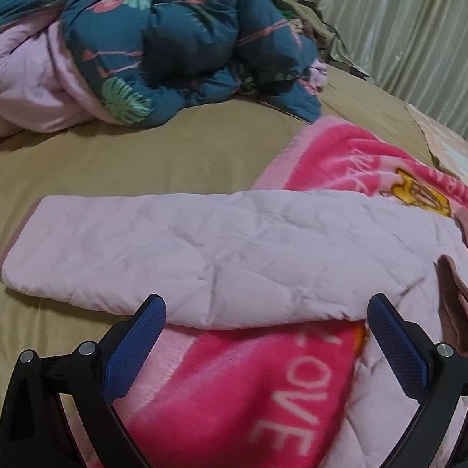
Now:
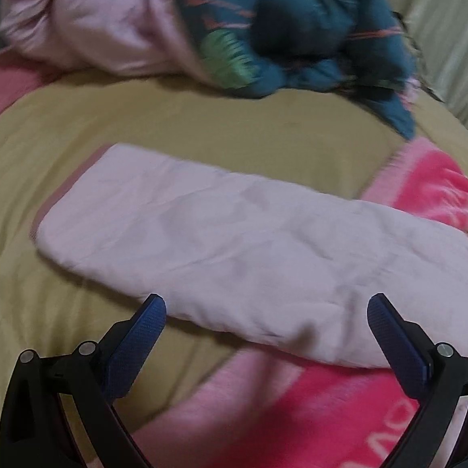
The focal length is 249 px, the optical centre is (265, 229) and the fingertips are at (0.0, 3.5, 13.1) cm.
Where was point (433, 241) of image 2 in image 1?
[314, 208]
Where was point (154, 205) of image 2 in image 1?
[75, 236]
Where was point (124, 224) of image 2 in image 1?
[55, 254]
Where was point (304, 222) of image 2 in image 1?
[183, 222]
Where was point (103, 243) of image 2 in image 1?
[44, 269]
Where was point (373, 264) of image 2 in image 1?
[243, 241]
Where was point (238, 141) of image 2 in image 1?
[141, 169]
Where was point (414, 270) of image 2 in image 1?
[285, 237]
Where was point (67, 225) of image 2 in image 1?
[20, 263]
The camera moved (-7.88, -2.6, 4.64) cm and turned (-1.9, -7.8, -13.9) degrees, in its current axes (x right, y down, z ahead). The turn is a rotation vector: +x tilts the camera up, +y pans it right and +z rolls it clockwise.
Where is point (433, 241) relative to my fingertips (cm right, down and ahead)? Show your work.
Match in image 1: (314, 208)
Lens distortion: too large to triangulate
Depth by eye ~ 21.6 cm
Right of the camera ~ 17.6 cm
Down from the camera ~ 1.3 cm
From the fingertips = (right, down, depth) - fingertips = (17.6, 1.3, 21.6) - (0.0, 3.5, 13.1) = (17.6, -2.2, 8.5) cm
Would the fingertips close on that exact spot? no
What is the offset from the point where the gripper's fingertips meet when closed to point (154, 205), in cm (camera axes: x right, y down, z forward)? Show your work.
Match in image 1: (75, 236)
Lens distortion: too large to triangulate
Depth by eye ~ 18.6 cm
Right of the camera ~ -8.9 cm
Down from the camera ~ -1.9 cm
From the fingertips = (right, down, depth) - fingertips = (-8.9, -1.9, 18.6) - (0.0, 3.5, 13.1) = (-8.9, -5.4, 5.5) cm
Would the fingertips close on that exact spot? no
